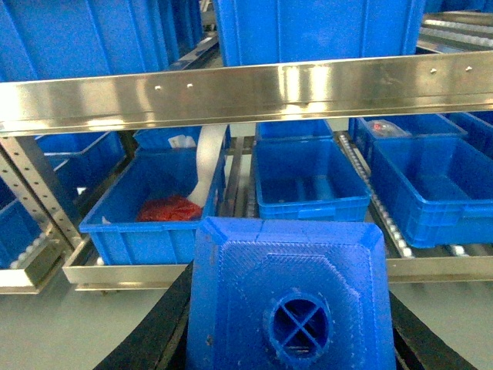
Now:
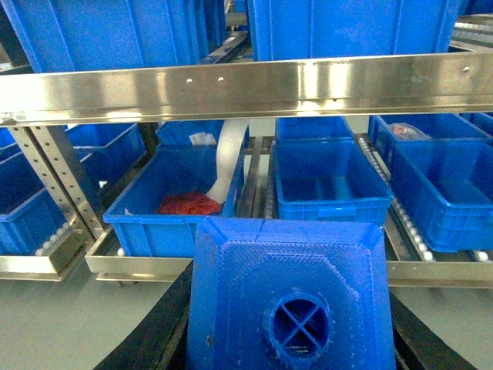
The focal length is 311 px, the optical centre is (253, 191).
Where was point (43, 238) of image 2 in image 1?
[18, 250]
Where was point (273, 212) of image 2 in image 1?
[254, 214]
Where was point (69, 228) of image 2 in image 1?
[46, 238]
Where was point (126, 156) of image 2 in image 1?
[105, 161]
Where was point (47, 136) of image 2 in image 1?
[15, 146]
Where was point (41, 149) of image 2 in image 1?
[11, 160]
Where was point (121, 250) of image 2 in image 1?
[100, 259]
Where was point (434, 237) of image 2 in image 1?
[412, 234]
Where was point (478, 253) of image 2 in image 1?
[455, 248]
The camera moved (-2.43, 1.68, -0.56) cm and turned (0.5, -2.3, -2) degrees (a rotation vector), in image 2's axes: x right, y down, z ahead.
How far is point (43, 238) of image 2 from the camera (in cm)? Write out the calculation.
Same point in image 1: (18, 250)
Lens distortion: small
With the camera's turn undone = (18, 250) rotated by (-0.5, 2.3, 2) degrees = (35, 243)
Disparity in x = 35 - 43 = -8 px, too small to triangulate
Depth by eye: about 106.3 cm
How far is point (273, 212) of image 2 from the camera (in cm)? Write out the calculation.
Same point in image 1: (254, 214)
Lens distortion: small
With the camera's turn undone = (254, 214) rotated by (-0.5, 2.3, 2) degrees = (266, 217)
Disparity in x = 266 - 273 = -7 px, too small to triangulate
Depth by eye: about 115.3 cm
